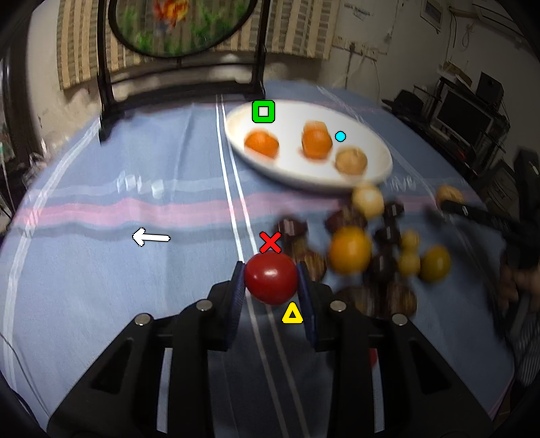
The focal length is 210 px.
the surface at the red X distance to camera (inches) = 7.2
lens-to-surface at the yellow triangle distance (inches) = 5.6
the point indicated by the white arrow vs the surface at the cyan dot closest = point indicated by the white arrow
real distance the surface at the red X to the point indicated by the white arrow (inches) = 5.0
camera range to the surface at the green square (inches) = 13.4
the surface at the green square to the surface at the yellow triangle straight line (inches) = 12.8
